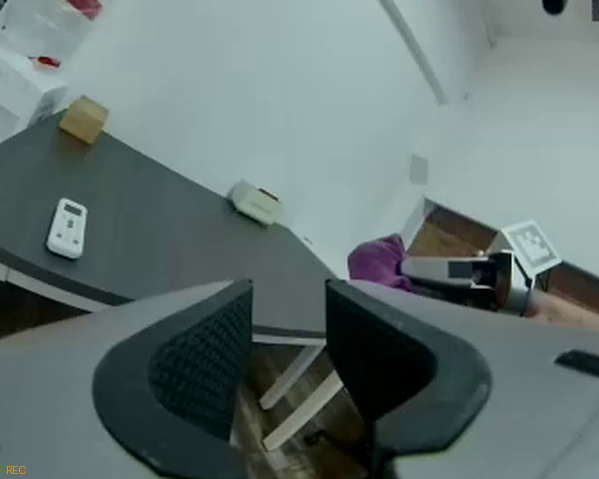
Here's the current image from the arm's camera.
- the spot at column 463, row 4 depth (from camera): 1309mm
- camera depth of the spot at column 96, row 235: 398mm
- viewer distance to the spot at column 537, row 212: 1396mm
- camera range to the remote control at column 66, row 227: 327mm
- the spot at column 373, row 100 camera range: 1376mm
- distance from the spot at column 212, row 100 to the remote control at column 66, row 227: 832mm
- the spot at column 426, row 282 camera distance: 272mm
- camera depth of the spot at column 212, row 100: 949mm
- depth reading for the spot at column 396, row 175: 1824mm
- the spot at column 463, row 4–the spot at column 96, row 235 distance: 2503mm
